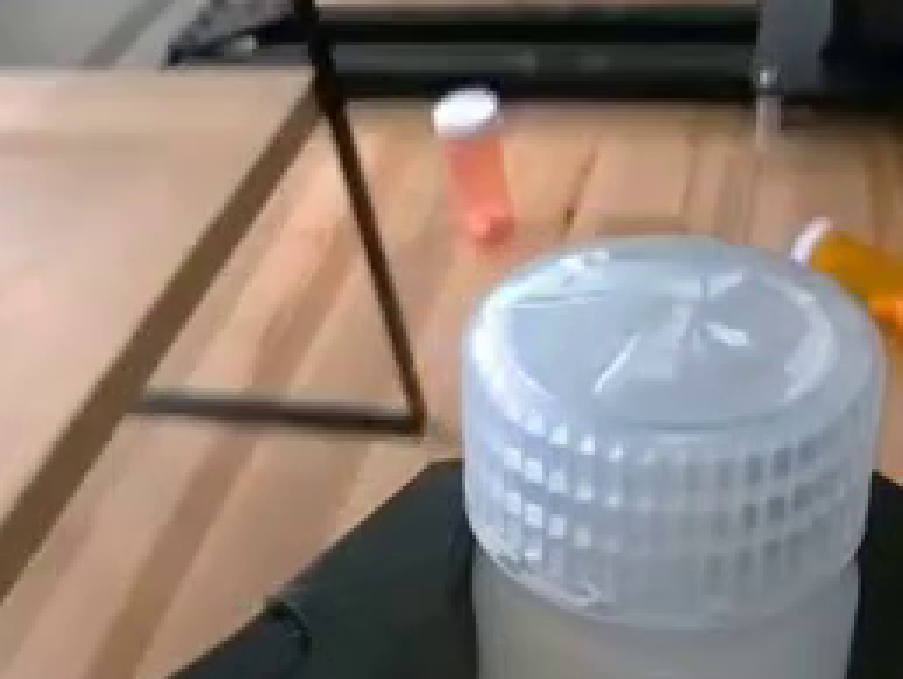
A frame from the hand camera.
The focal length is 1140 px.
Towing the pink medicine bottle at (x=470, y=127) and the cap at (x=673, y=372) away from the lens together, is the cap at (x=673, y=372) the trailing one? Yes
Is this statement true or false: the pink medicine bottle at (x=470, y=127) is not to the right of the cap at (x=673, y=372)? True
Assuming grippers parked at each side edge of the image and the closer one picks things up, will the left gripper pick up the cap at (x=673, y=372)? No
